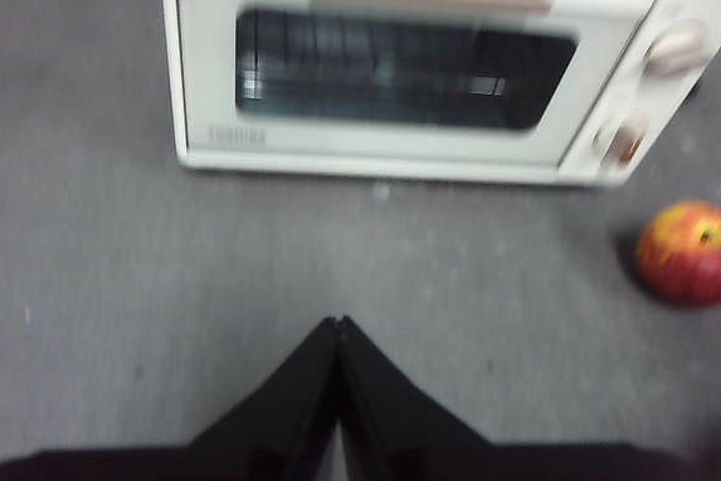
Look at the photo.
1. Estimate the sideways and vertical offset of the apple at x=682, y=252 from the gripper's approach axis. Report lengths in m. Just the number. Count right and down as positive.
(0.238, 0.089)
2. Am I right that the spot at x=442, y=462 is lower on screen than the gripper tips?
yes
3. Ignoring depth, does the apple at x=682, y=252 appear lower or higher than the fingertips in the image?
higher
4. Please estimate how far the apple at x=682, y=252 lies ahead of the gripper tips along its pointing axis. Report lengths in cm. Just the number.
26.0
